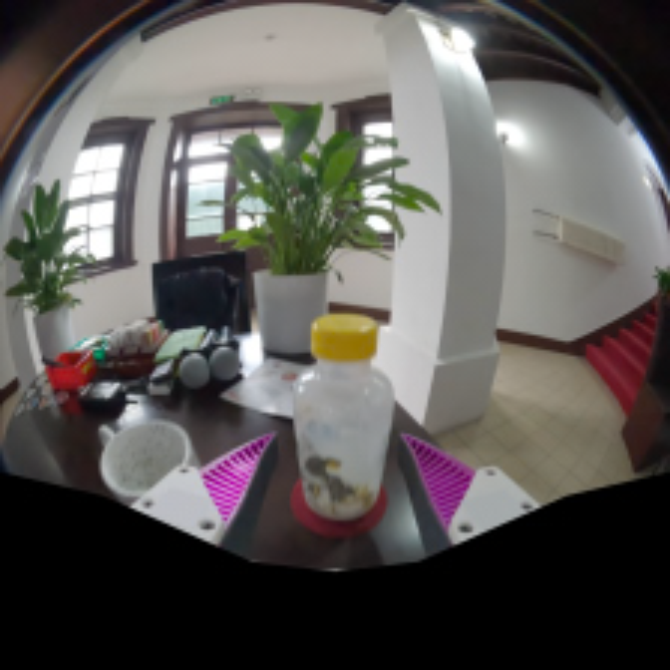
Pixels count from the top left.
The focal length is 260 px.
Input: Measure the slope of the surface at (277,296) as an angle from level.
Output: 84 degrees
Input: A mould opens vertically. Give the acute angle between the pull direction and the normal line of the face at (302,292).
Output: 83 degrees
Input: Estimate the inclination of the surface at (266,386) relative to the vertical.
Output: 87 degrees
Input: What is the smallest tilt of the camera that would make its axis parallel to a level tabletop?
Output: 19 degrees
